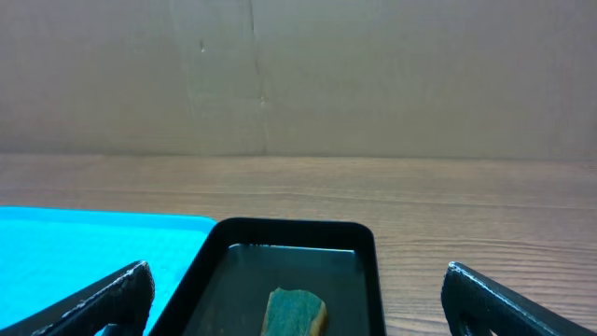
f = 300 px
Which has the larger depth value, the spot at pixel 28,63 or the spot at pixel 165,202? Looks like the spot at pixel 28,63.
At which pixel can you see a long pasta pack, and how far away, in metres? I can't see the long pasta pack here.
I'd like the distance from the camera to the spot at pixel 557,272. Round it. That's 0.33 m.
Where in the image do you see a sponge, and how far from the camera (in metres)? 294,313, 0.26 m
